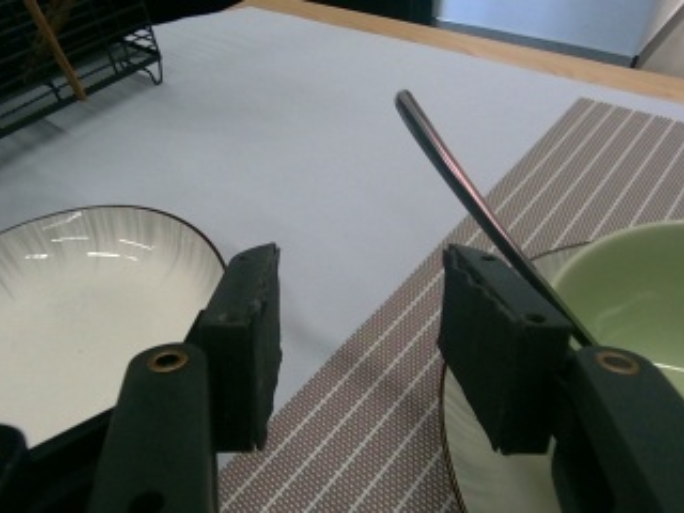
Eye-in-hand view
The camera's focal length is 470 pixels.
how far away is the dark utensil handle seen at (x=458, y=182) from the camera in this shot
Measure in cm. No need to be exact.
14
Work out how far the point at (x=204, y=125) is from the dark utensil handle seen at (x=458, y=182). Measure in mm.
299
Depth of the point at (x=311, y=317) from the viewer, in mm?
238
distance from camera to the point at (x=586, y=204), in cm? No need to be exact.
28
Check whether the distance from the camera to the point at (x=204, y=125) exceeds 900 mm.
No
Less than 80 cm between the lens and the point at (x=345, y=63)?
Yes
